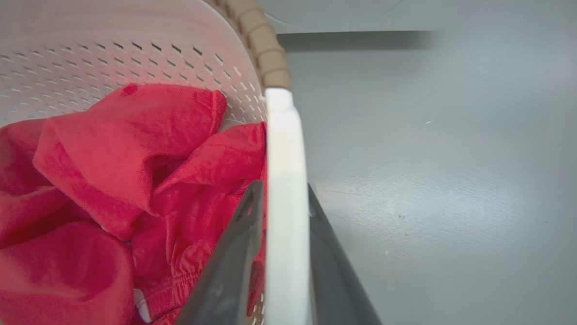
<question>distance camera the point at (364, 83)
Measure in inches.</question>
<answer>9 inches</answer>
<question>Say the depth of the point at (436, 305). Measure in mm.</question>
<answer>180 millimetres</answer>
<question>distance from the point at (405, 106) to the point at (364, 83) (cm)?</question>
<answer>4 centimetres</answer>
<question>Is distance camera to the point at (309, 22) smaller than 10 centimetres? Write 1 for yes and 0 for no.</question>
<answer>0</answer>
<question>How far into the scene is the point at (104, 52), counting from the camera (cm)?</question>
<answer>15 centimetres</answer>
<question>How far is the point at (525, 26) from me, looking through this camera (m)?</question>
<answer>0.21 metres</answer>
